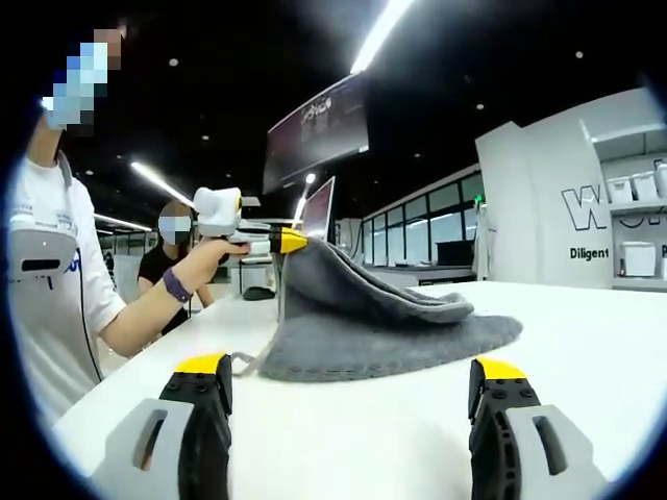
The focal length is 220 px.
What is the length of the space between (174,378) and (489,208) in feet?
10.072

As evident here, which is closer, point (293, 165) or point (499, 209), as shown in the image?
point (293, 165)

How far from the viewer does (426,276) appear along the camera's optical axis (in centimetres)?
233.3

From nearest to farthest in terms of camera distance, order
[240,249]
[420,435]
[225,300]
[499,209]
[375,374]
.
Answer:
[420,435], [375,374], [240,249], [225,300], [499,209]

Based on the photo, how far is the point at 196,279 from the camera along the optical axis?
0.287m

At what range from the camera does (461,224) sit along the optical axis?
3.714m

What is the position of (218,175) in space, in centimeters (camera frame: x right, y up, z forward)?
(-254.9, 169.6, 359.3)

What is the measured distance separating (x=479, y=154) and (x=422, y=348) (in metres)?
3.205

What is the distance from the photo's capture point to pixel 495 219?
7.449 feet

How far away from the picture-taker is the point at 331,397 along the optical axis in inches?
6.08

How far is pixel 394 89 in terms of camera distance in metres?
1.748

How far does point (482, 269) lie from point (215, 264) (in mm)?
2656

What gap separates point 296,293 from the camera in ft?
1.206

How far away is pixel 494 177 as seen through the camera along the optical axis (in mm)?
2227

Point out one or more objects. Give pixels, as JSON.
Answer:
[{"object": "table", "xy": [584, 344]}, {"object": "person", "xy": [48, 281]}, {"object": "towel", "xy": [386, 324]}]

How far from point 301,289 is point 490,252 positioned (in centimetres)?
265.4

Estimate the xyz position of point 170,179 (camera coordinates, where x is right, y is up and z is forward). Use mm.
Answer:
(-3606, 1662, 3187)

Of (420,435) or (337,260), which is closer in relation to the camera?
(420,435)
